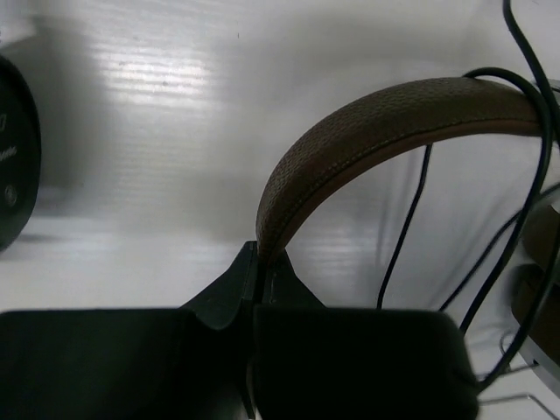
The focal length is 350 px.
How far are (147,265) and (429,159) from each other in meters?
0.15

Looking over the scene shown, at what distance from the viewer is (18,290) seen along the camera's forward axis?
16.7 centimetres

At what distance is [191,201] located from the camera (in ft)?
0.53

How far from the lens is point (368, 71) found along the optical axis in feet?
0.48

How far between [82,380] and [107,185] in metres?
0.14

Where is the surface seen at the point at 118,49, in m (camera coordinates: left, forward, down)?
(0.064, 0.136, -0.065)

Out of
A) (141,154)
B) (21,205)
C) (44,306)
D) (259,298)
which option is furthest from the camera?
(44,306)

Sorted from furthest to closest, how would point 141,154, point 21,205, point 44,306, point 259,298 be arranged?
point 44,306 → point 141,154 → point 21,205 → point 259,298

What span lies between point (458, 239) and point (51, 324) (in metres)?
0.19

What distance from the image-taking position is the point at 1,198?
115 millimetres

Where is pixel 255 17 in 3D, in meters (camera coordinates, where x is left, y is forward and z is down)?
(0.010, 0.136, -0.078)

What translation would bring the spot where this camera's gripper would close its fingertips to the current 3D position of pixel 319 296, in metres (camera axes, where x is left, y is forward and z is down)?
(-0.027, 0.035, 0.028)

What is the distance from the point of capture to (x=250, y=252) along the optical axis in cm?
12.9

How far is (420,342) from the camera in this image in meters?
0.03

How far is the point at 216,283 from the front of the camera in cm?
9.7

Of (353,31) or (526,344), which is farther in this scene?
(526,344)

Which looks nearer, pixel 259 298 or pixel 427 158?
pixel 259 298

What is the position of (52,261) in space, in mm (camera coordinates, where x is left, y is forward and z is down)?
(109, 164, 23)

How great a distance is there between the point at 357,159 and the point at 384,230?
88 mm

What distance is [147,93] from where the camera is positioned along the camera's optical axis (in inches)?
5.60

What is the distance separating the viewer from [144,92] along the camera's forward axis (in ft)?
0.47

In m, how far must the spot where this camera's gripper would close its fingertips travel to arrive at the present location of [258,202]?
0.03

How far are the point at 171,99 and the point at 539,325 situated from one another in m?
0.20

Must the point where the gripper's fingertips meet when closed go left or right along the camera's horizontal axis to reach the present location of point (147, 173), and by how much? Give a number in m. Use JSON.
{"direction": "left", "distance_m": 0.053}

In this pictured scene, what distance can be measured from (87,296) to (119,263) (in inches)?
1.00

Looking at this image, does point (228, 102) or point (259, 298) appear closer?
point (259, 298)

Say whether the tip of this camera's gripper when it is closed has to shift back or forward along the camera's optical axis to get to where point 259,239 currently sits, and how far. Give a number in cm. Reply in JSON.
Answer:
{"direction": "back", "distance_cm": 3.5}
